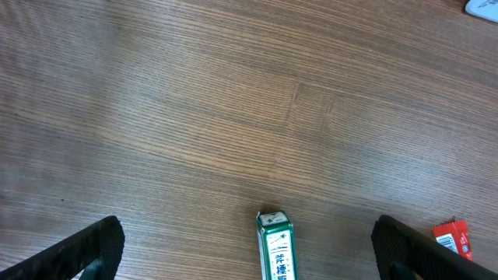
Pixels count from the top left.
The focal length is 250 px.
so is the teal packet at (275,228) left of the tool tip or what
Nope.
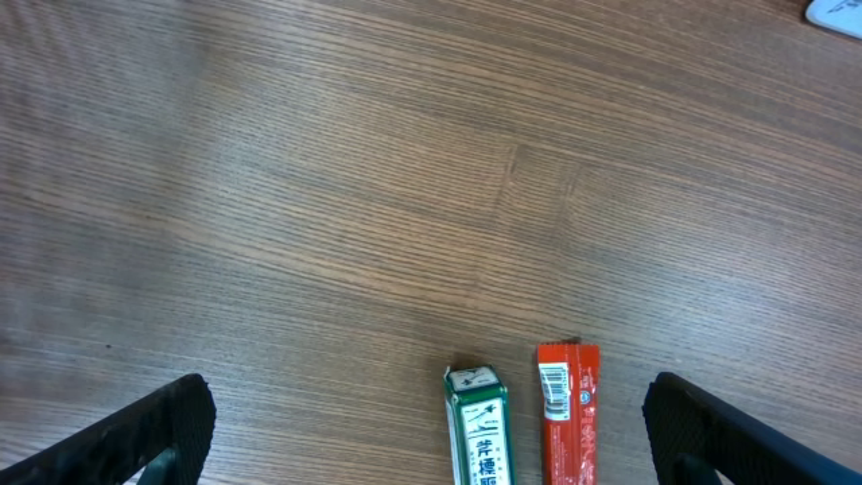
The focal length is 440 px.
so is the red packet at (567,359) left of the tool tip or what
Nope.
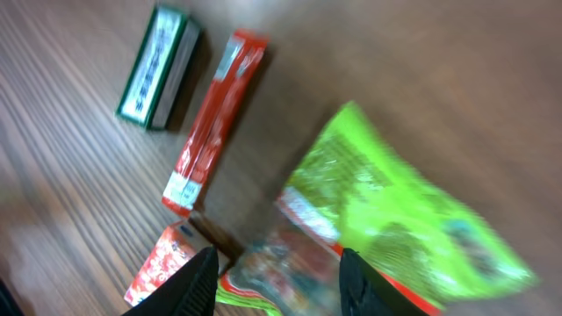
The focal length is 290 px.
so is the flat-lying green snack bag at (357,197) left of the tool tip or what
Nope.
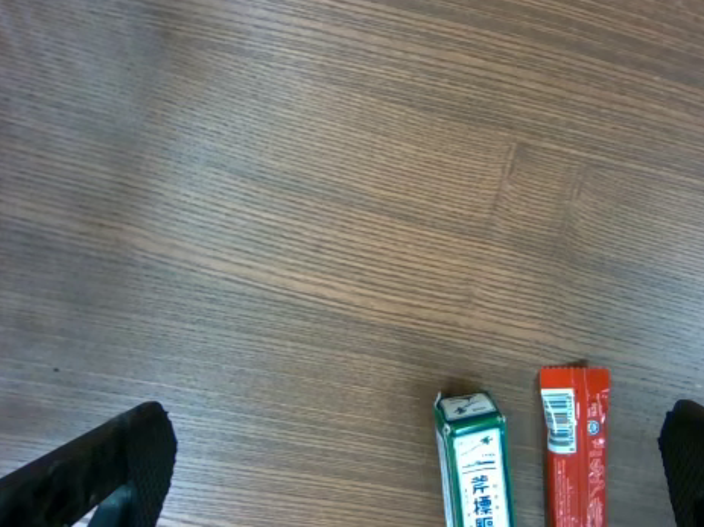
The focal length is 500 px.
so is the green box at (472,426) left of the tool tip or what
Nope.
